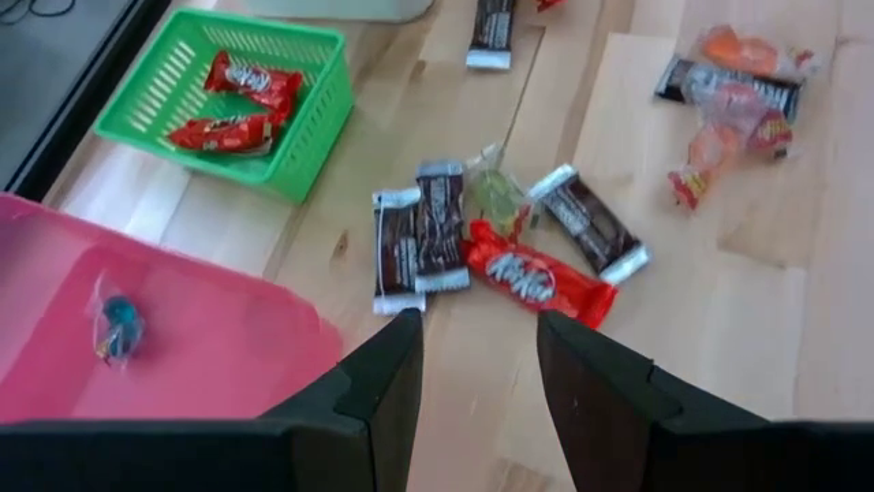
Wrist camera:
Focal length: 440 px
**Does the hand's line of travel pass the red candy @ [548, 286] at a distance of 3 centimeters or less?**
No.

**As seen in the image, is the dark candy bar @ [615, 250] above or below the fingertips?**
Above.

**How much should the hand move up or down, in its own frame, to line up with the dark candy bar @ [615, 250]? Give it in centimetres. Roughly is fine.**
Down: 3 centimeters.

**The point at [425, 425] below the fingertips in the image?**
Yes.

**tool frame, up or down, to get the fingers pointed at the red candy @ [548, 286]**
Down.

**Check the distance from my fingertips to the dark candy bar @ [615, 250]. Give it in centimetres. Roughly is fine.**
Approximately 16 centimeters.

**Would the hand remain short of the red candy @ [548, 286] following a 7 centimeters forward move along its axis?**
Yes.

